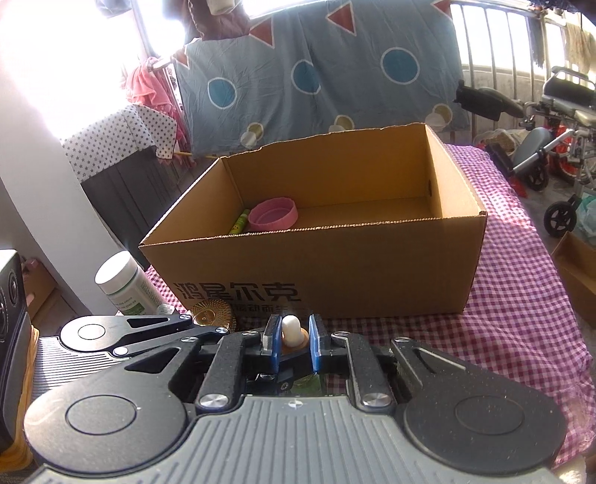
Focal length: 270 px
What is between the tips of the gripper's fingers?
A small object with a rounded white top
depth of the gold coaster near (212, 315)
Around 9.2 inches.
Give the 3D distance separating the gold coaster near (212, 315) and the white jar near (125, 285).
roughly 3.7 inches
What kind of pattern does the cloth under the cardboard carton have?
A checked pattern
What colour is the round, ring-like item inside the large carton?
Pink
